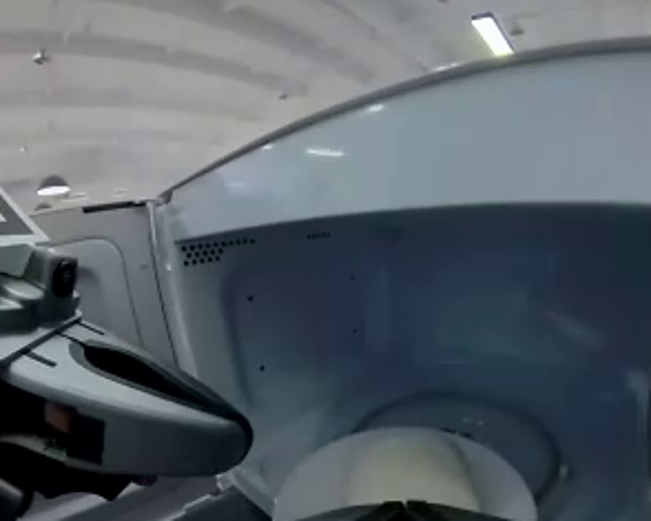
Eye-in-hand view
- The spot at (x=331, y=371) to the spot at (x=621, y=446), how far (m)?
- 0.28 m
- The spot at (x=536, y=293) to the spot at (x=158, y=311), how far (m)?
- 0.34 m
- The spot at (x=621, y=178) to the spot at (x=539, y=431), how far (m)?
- 0.25 m
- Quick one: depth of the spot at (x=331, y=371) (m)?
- 0.34 m
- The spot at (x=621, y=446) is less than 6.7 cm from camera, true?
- no
